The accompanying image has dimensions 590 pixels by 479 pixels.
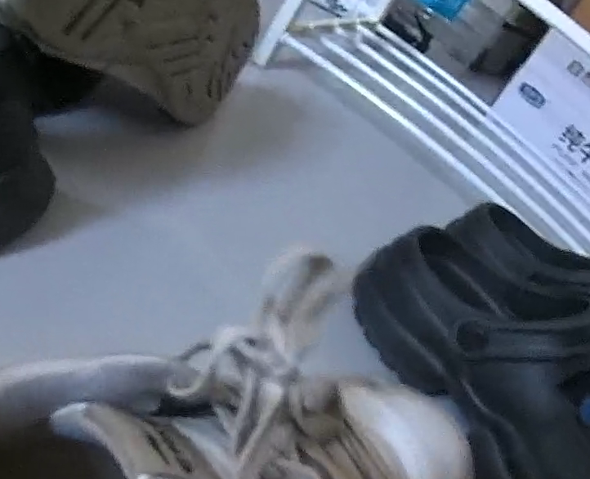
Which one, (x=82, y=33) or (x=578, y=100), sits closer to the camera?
(x=82, y=33)

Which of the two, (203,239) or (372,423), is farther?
(203,239)

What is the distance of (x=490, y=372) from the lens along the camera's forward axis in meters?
0.328

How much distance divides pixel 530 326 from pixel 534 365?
22mm

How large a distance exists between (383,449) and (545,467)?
17.1 cm

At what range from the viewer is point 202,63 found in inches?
15.78

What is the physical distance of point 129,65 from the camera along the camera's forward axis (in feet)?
1.086

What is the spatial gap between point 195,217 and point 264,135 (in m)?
0.144

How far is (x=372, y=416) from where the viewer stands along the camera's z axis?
0.640ft

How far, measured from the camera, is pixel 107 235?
0.343 metres

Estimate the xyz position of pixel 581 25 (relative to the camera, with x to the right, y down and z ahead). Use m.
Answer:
(0.459, -0.368, 0.857)

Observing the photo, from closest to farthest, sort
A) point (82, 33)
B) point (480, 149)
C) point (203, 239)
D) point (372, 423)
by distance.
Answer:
1. point (372, 423)
2. point (82, 33)
3. point (203, 239)
4. point (480, 149)

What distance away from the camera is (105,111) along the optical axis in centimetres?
43.2

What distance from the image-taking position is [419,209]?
0.541 m

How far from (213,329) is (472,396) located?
15.6cm

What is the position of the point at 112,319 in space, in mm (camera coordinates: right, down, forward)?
(-94, 40, 301)

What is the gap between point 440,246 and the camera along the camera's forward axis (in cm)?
40.6

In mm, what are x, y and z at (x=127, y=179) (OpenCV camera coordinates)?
(-108, -42, 387)

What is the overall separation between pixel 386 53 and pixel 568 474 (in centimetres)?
65.2

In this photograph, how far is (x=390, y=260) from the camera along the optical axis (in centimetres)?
37.7

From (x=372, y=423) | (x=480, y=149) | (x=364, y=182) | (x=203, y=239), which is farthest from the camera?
(x=480, y=149)

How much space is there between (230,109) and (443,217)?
21.4 cm

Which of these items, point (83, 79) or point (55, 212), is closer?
point (55, 212)
